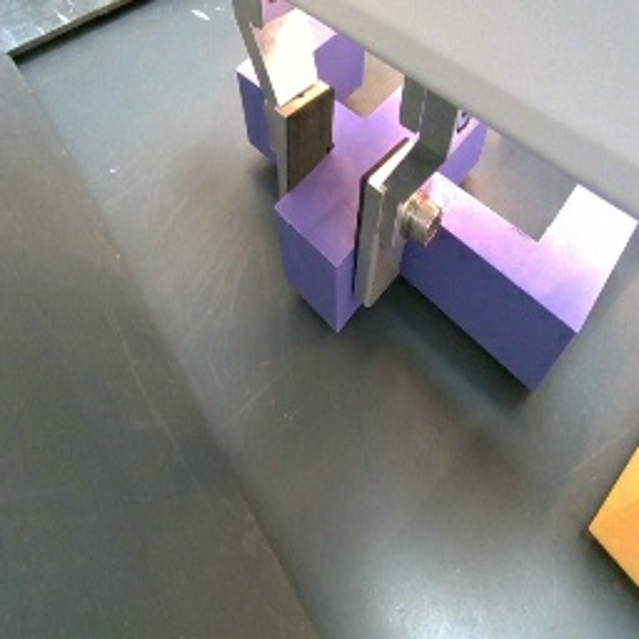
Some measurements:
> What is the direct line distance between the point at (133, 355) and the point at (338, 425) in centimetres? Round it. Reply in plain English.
Estimated: 7 centimetres.
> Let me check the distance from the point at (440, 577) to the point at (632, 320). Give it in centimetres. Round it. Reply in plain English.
I get 11 centimetres.
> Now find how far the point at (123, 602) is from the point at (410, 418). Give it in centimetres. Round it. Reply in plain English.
10 centimetres or so.
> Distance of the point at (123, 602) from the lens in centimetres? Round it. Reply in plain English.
Around 8 centimetres.
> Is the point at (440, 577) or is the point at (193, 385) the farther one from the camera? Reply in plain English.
It's the point at (193, 385).
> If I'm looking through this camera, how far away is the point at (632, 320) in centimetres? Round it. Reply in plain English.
Approximately 15 centimetres.
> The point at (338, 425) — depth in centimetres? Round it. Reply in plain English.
Estimated at 14 centimetres.
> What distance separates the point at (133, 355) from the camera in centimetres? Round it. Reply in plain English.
13 centimetres.
